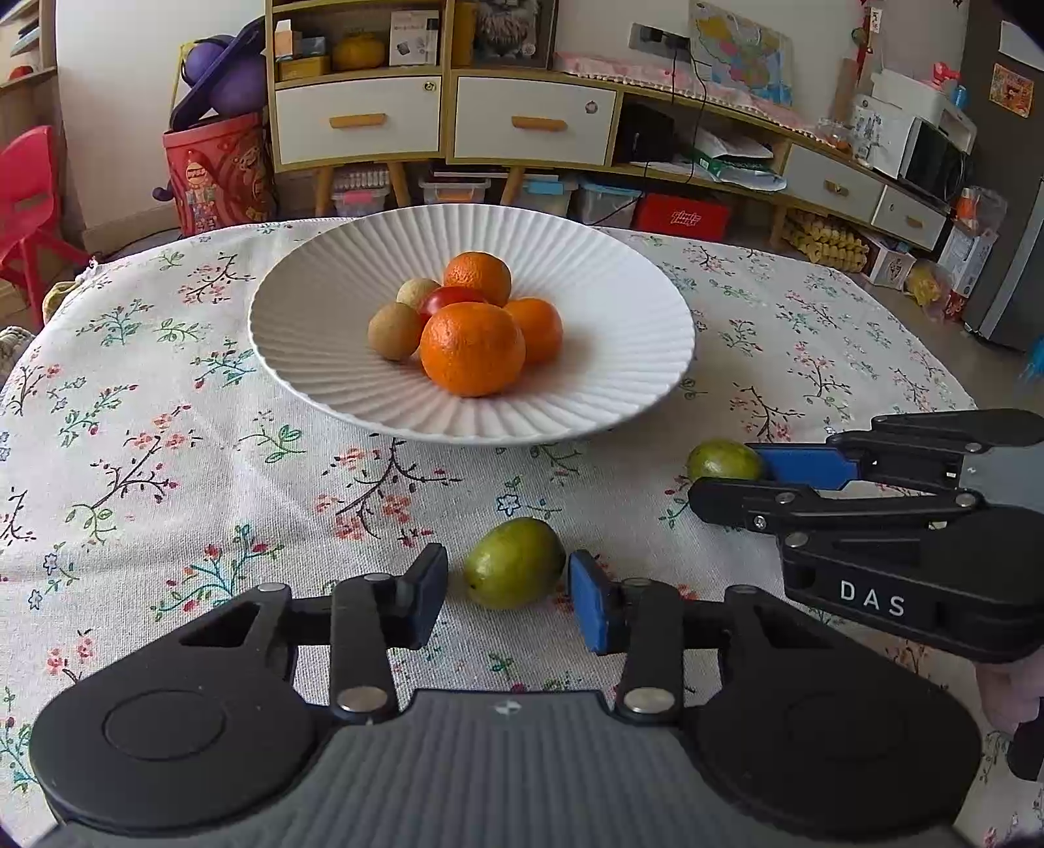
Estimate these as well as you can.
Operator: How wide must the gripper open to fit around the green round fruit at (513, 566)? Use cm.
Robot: I'd put it at 3.2 cm.
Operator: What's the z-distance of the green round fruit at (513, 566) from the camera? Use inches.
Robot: The camera is 5.5 in from the green round fruit at (513, 566).
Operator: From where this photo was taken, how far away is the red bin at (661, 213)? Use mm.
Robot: The red bin at (661, 213) sits about 1159 mm away.
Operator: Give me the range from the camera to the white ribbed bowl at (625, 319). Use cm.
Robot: It's roughly 23.4 cm from the lens.
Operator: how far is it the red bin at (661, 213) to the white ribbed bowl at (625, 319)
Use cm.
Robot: approx 113.8 cm
